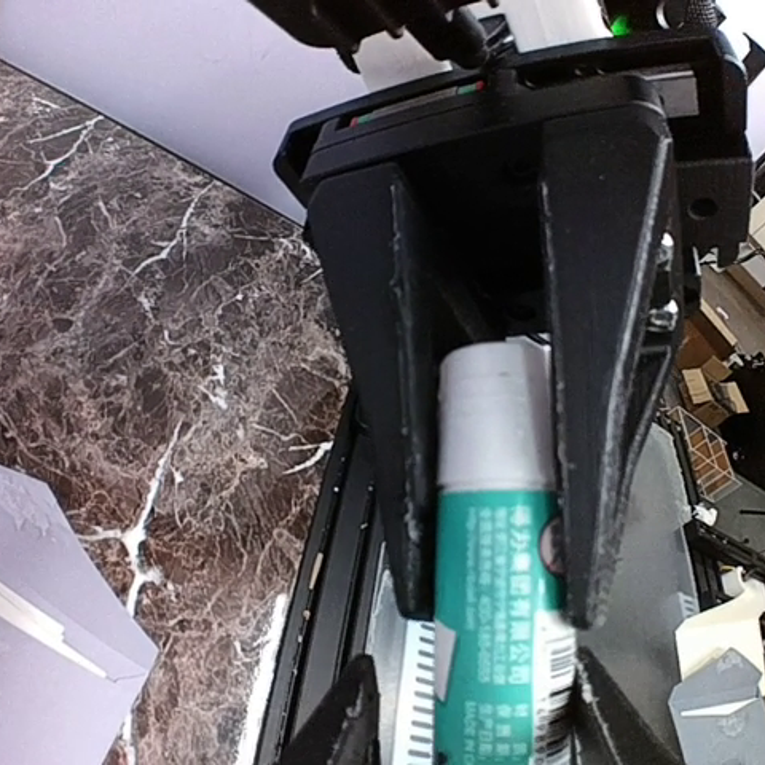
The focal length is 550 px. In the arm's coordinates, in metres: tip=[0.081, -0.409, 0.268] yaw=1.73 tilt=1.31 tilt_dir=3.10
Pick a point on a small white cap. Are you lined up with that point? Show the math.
Small white cap: pixel (496, 383)
Where the gripper would land if lowered vertically: (472, 674)
Gap right in the image: about -0.025 m (as if seen from straight overhead; perspective puts the point's pixel right of the landing spot)
Gap up in the image: about 0.030 m
Image right, in the arm's axes = (cos(yaw), sin(yaw)) = (cos(1.73), sin(1.73)) = (-0.159, 0.987)
Image up, in the arm's axes = (-sin(yaw), cos(yaw)) = (-0.987, -0.159)
Move = gap right * image right + gap up * image up = -0.025 * (-0.159, 0.987) + 0.030 * (-0.987, -0.159) = (-0.026, -0.029) m
New position = tip + move = (0.081, -0.409) + (-0.026, -0.029) = (0.055, -0.438) m
Distance to move = sqrt((-0.026)^2 + (-0.029)^2) = 0.039 m
Lined up (within 0.02 m)? 0.039 >= 0.02, so no
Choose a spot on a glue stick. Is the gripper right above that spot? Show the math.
Glue stick: pixel (502, 636)
Where the gripper would land if lowered vertically: (472, 674)
Gap right in the image: about -0.012 m (as if seen from straight overhead; perspective puts the point's pixel right of the landing spot)
Gap up in the image: about -0.002 m
Image right, in the arm's axes = (cos(yaw), sin(yaw)) = (cos(1.73), sin(1.73)) = (-0.159, 0.987)
Image up, in the arm's axes = (-sin(yaw), cos(yaw)) = (-0.987, -0.159)
Move = gap right * image right + gap up * image up = -0.012 * (-0.159, 0.987) + (-0.002) * (-0.987, -0.159) = (0.004, -0.012) m
New position = tip + move = (0.081, -0.409) + (0.004, -0.012) = (0.085, -0.421) m
Distance to move = sqrt(0.004^2 + (-0.012)^2) = 0.013 m
Lined up (within 0.02 m)? 0.013 < 0.02, so yes
